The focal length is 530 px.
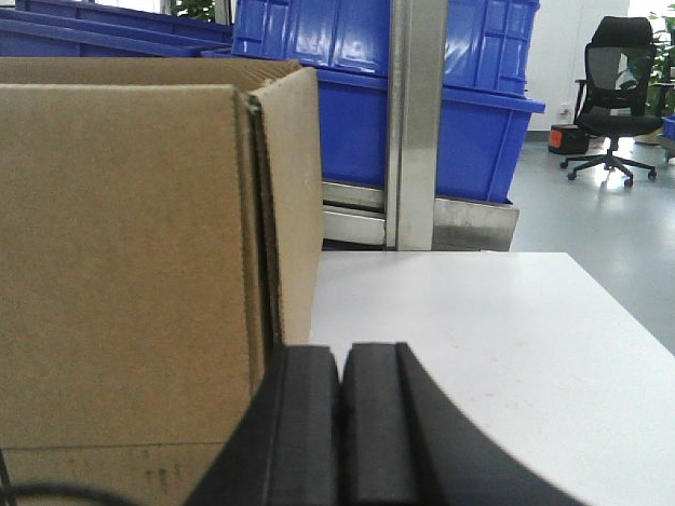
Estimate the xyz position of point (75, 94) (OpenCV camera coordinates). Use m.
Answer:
(-0.083, -0.050, 0.169)

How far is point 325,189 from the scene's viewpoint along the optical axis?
0.757 m

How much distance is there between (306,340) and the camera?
0.448 m

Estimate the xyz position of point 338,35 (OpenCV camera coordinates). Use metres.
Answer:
(0.002, -0.295, 0.717)

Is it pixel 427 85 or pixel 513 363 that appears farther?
pixel 427 85

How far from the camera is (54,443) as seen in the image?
0.758ft

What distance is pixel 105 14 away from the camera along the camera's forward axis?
1.067 metres

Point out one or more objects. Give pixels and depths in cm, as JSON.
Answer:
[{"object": "box", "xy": [119, 263], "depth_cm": 19.5}, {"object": "table", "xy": [508, 350], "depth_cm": 51.0}]

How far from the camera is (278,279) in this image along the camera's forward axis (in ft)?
0.772

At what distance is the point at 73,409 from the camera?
0.222 metres

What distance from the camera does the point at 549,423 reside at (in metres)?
0.417

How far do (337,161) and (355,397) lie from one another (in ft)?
2.277

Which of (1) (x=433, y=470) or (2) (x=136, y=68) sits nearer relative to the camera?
(1) (x=433, y=470)

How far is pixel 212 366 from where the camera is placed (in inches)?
8.37

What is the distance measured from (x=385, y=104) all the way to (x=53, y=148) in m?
0.602

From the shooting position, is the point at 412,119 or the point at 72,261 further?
the point at 412,119

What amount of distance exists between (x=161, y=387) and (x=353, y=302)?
0.387 meters
